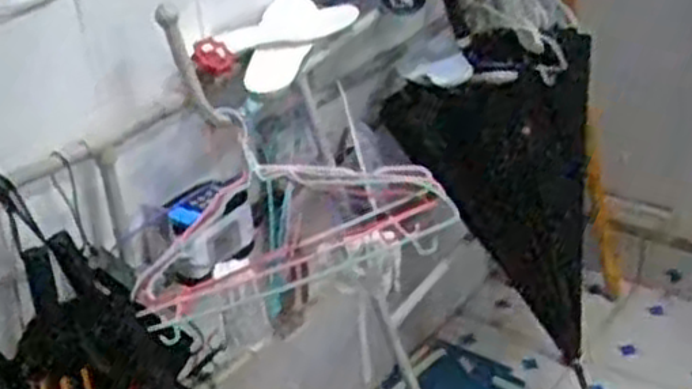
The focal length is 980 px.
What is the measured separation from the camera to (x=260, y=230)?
1.421 metres

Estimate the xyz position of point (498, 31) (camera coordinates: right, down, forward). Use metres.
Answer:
(0.256, -0.275, 1.684)

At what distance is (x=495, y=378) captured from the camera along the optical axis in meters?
2.094

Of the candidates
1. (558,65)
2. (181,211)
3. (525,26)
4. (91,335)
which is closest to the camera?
(91,335)

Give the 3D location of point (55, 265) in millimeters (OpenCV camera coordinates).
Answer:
(-348, 85, 1147)

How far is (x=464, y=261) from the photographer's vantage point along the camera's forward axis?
1.969 m

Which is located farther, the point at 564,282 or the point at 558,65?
the point at 564,282

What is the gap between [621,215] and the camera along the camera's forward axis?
6.554ft

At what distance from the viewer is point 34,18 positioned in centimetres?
114.4

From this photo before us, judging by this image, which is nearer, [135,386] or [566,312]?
[135,386]

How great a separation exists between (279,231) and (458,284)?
2.274 feet

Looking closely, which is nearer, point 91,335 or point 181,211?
point 91,335

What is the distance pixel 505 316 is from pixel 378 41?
0.787 metres

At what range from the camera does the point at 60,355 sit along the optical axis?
45.03 inches

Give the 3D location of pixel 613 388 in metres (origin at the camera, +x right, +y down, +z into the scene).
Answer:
(0.543, 0.394, 2.027)

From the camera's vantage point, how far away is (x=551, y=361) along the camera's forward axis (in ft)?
6.840

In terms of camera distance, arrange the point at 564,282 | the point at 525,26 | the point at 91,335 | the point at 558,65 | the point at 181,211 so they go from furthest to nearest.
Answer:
1. the point at 564,282
2. the point at 525,26
3. the point at 558,65
4. the point at 181,211
5. the point at 91,335

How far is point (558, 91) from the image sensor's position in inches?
61.54

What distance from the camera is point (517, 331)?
209.5 cm

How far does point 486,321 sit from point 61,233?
3.788ft

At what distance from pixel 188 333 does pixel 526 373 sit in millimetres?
1014

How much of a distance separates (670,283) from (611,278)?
119 millimetres

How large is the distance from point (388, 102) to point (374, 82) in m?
0.053
